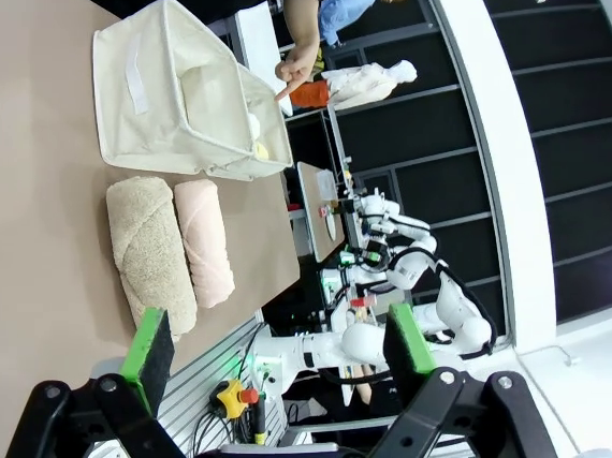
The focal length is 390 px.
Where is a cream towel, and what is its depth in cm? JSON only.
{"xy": [197, 203], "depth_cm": 63.5}
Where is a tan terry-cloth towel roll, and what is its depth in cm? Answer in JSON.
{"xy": [144, 232], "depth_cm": 46.1}
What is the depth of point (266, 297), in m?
0.976
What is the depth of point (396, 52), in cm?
400.8
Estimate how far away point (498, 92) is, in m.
3.545
